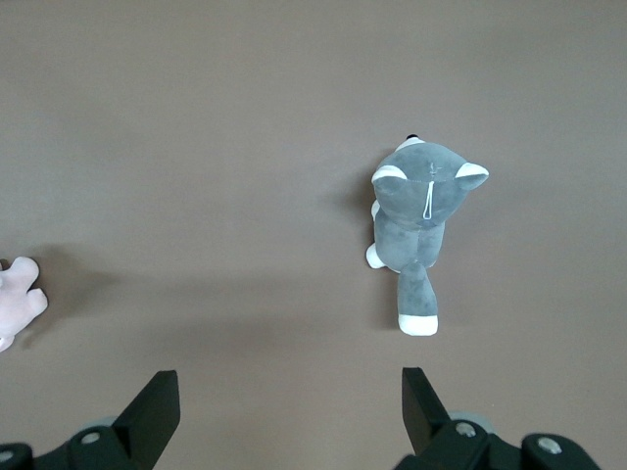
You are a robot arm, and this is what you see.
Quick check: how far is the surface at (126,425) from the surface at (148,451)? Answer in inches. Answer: About 0.7 inches.
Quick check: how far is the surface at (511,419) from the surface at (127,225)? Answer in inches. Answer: About 27.8 inches.
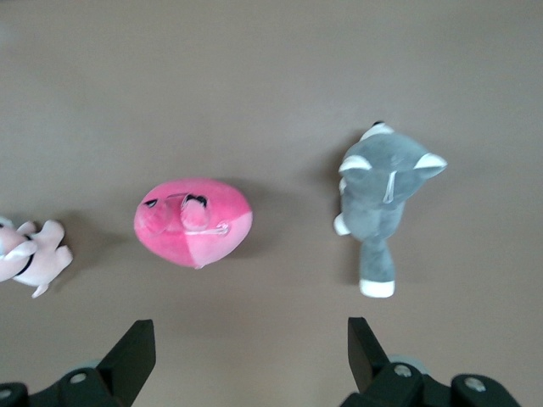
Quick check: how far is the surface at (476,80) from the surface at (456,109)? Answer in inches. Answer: About 2.2 inches.
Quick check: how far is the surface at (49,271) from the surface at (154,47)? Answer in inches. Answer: About 17.9 inches.
